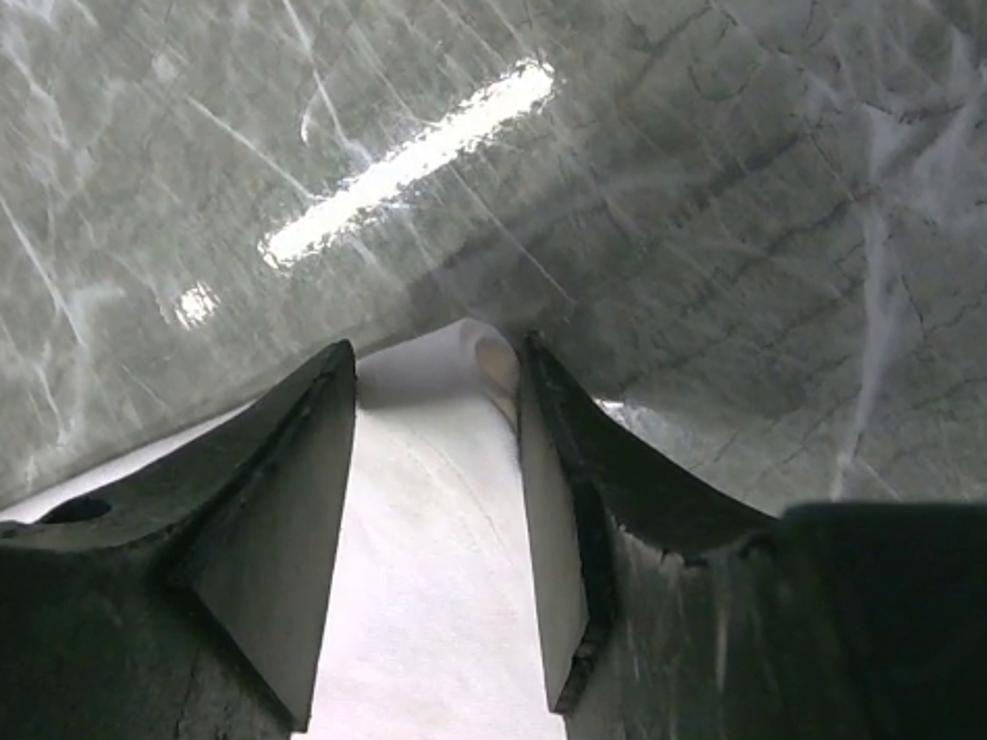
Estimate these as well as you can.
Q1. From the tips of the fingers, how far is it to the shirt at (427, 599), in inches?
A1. 2.6 in

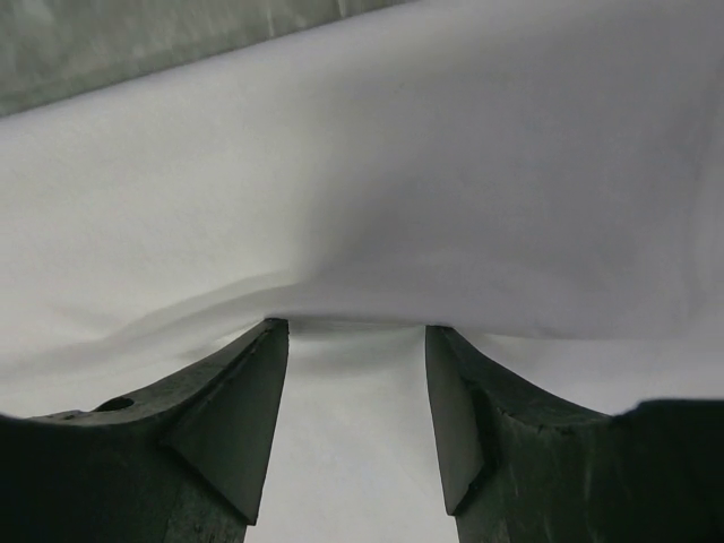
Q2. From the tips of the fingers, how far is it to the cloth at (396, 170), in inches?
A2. 2.1 in

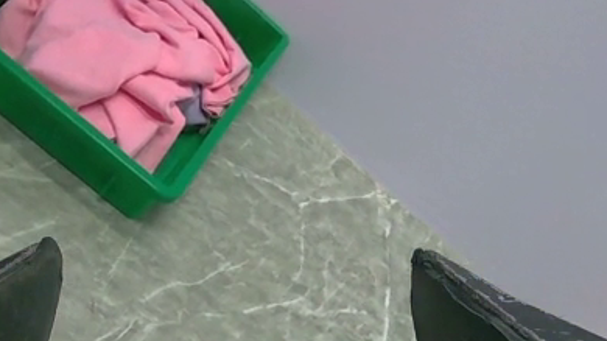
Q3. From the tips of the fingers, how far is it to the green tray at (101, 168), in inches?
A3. 14.6 in

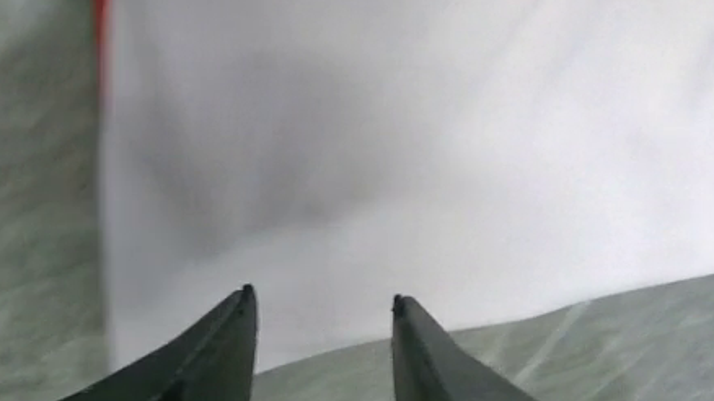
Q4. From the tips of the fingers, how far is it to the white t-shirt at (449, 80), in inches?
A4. 3.3 in

